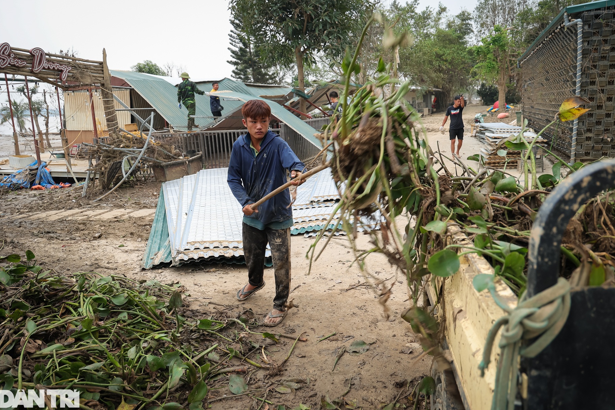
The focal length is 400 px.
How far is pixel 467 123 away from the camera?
24.0 metres

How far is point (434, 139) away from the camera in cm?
1798

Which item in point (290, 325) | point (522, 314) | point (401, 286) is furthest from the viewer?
point (401, 286)

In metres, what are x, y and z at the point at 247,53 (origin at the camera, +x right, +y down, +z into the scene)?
(-6.16, -15.70, 41.64)

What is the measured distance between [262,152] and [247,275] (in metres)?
1.67

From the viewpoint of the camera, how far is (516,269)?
120 cm

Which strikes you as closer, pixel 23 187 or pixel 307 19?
pixel 23 187

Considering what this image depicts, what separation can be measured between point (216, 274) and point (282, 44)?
12.9m

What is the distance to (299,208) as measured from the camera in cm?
631

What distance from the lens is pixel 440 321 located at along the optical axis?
1.78m

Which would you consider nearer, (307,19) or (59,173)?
(59,173)

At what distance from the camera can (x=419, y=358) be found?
211cm

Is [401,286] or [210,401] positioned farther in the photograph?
[401,286]

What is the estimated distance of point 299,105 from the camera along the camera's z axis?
14116 mm

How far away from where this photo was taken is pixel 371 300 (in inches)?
143

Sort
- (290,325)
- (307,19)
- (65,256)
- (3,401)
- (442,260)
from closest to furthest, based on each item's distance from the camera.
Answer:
(442,260) → (3,401) → (290,325) → (65,256) → (307,19)

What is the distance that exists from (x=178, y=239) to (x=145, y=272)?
56 cm

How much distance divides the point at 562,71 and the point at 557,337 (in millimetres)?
9381

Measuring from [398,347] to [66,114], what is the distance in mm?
20638

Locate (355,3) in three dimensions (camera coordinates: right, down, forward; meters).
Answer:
(1.83, -7.65, 15.20)

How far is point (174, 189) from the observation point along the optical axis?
24.1ft

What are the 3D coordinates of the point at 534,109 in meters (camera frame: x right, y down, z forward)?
(7.40, -3.11, 12.97)

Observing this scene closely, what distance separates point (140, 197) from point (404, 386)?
806 cm
